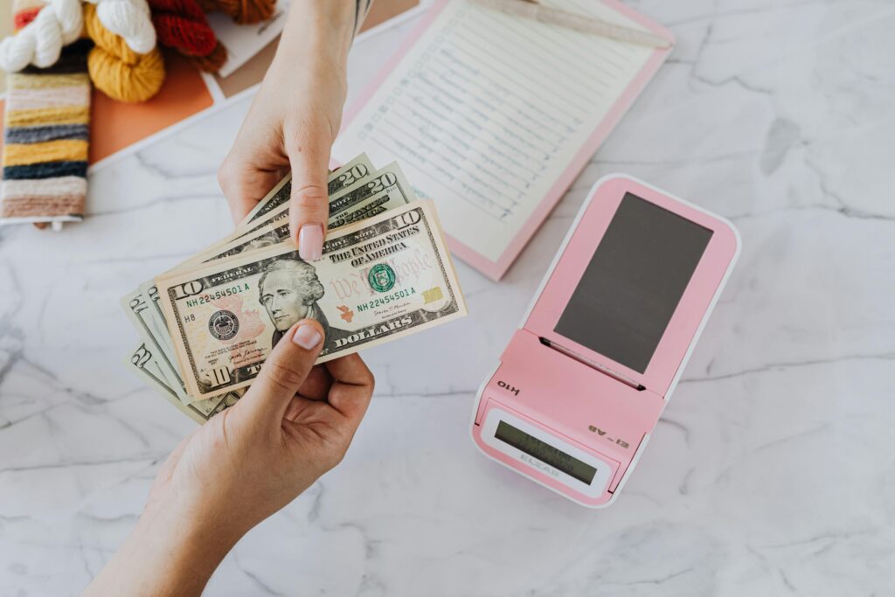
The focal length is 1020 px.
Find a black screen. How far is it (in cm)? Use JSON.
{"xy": [633, 282], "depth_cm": 58.3}
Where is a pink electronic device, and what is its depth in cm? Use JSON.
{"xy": [603, 341], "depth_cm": 57.8}
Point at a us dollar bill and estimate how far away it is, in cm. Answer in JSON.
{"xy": [325, 290], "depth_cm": 56.4}
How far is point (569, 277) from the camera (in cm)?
58.5
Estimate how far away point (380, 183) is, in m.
0.578
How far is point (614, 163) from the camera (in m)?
0.662
